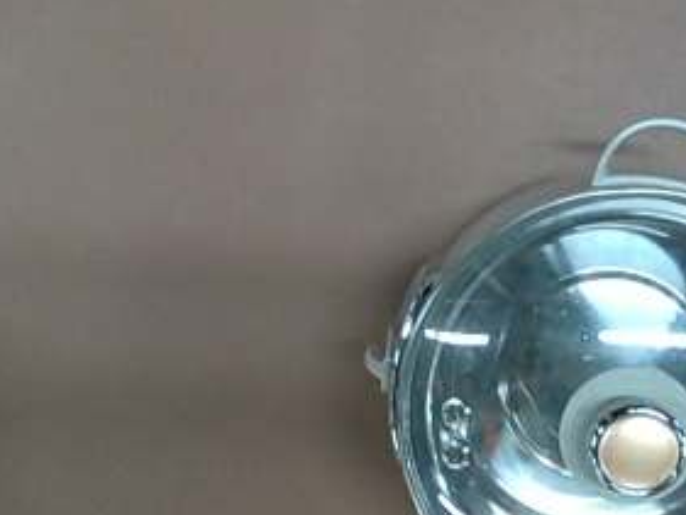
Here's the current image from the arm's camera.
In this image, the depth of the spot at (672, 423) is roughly 41.6 centimeters.
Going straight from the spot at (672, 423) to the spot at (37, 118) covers 45.2 centimeters.
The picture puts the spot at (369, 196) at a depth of 62.1 centimeters.
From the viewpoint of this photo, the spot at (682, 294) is 54.3 centimeters away.
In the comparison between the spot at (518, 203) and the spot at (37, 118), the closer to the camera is the spot at (518, 203).
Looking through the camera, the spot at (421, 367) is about 50.3 centimeters away.
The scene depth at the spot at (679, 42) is 57.7 centimeters.
